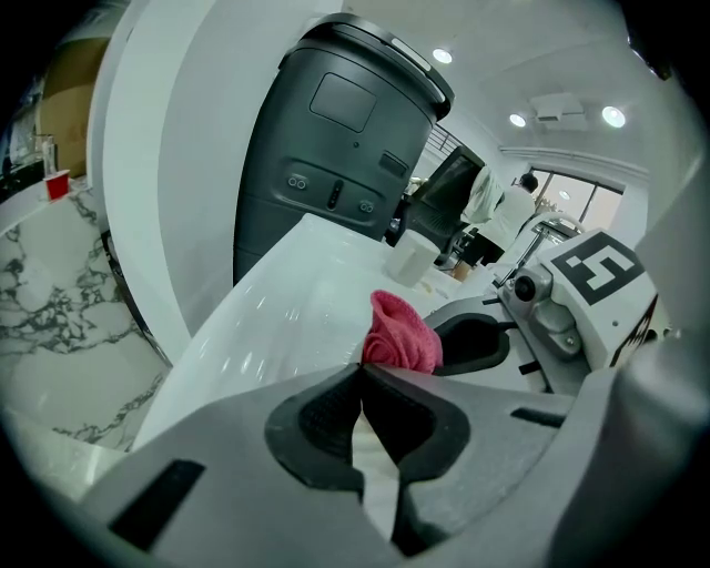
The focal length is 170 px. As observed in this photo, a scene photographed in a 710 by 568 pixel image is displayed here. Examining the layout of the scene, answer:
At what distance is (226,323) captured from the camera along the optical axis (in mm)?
109

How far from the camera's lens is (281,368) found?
12.9cm

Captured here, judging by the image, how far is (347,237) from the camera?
0.36m

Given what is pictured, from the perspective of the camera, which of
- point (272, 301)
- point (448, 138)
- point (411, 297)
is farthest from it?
point (448, 138)

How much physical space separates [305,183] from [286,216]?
0.12 meters

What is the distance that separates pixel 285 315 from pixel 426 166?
5.33 m

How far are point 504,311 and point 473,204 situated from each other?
0.88 meters

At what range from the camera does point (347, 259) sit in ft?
1.05

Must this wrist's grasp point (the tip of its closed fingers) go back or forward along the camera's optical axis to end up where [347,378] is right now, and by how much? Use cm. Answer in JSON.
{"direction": "back", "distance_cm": 2.1}

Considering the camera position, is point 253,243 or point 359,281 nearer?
point 359,281

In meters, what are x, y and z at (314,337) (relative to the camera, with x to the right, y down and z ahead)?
(-0.049, 0.066, 0.189)

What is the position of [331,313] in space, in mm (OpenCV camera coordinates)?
(-36, 44, 235)

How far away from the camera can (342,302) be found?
0.858ft

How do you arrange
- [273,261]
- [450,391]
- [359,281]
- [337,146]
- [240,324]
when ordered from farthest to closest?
[337,146], [359,281], [273,261], [240,324], [450,391]

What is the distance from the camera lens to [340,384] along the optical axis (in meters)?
0.08

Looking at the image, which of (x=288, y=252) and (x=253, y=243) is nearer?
(x=288, y=252)

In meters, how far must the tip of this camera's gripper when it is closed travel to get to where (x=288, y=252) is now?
0.18

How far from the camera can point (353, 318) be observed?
0.25 meters

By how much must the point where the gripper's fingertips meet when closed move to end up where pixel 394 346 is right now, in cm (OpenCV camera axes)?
(1.4, -1.7, -2.0)

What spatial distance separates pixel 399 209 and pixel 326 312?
0.89m

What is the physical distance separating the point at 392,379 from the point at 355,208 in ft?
1.79

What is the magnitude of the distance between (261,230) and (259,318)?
444 mm

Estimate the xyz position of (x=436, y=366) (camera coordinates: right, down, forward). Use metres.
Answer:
(0.052, 0.054, 0.095)

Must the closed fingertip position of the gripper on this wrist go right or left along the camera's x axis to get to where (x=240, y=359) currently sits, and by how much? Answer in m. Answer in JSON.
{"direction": "left", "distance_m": 0.093}

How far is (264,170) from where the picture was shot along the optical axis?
377 millimetres

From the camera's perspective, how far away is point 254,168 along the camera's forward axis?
367mm
